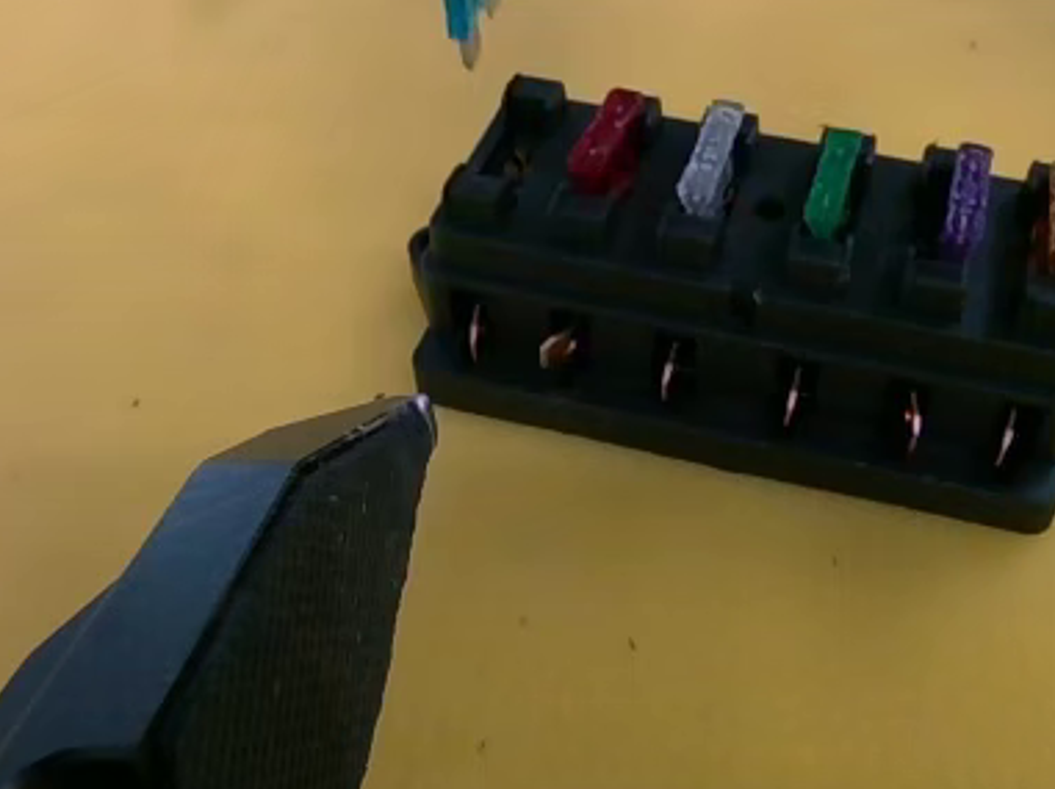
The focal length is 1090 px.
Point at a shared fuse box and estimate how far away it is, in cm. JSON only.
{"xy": [710, 292], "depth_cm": 14.4}
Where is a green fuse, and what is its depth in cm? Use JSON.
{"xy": [840, 153], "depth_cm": 15.2}
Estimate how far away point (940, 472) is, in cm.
14.9
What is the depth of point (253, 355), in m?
0.176
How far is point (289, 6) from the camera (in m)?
0.239
